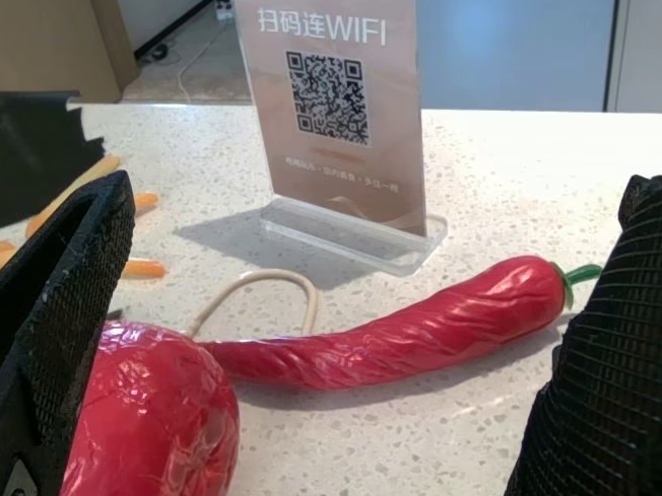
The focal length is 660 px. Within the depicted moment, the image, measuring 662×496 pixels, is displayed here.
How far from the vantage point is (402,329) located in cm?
26.2

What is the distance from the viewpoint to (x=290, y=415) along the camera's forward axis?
0.27 metres

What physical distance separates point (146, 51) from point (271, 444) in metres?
3.18

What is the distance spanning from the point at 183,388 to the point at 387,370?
0.303 feet

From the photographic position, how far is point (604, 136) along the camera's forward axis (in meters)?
0.41

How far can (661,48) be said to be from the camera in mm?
1510

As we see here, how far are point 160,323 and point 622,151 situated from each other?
0.939 feet

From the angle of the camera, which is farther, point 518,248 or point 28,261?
point 518,248

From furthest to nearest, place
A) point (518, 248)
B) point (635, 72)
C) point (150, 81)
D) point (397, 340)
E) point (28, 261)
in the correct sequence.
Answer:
point (150, 81)
point (635, 72)
point (518, 248)
point (397, 340)
point (28, 261)

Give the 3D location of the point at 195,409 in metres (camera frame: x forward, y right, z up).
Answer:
(0.198, -0.041, -0.048)

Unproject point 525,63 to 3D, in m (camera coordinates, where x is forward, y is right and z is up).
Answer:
(1.603, 0.477, 0.455)

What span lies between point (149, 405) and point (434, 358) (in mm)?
118

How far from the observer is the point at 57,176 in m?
0.45

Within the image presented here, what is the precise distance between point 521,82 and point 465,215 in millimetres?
1400

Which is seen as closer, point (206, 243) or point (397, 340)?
point (397, 340)

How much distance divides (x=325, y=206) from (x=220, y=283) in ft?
0.23

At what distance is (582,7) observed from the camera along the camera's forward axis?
1.48 m

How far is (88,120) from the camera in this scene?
1.725 feet

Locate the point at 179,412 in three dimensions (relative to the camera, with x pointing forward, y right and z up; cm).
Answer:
(19.2, -4.5, -4.8)

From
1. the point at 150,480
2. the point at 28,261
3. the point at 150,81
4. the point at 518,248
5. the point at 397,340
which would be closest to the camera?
the point at 28,261

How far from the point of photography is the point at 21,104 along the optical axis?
0.57 metres

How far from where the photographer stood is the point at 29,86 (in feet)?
7.48

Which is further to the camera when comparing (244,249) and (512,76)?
(512,76)
